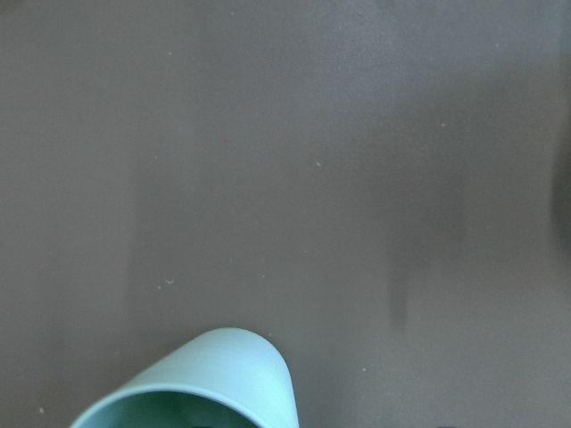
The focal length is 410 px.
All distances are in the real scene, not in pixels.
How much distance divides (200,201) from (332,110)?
3.02 inches

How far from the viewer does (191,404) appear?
20.1cm

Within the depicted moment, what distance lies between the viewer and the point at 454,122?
190mm

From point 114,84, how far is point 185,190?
0.062 metres

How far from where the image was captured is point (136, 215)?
20.2cm

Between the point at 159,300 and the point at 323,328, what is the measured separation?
0.267 ft

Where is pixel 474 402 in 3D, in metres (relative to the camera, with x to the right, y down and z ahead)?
(0.089, 0.090, 0.194)

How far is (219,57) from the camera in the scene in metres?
0.196

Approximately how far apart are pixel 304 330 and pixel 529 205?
11.9cm

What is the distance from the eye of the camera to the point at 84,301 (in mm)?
206

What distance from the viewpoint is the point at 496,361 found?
19.3cm

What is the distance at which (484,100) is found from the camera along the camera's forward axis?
18.8 cm

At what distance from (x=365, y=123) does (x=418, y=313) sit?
9.3cm

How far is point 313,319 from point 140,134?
0.123 meters

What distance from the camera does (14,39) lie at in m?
0.202

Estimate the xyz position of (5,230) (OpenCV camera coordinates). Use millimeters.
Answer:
(-141, 9, 207)

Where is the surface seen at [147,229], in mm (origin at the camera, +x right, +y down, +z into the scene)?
(-68, 8, 202)

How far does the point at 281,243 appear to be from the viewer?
198 mm
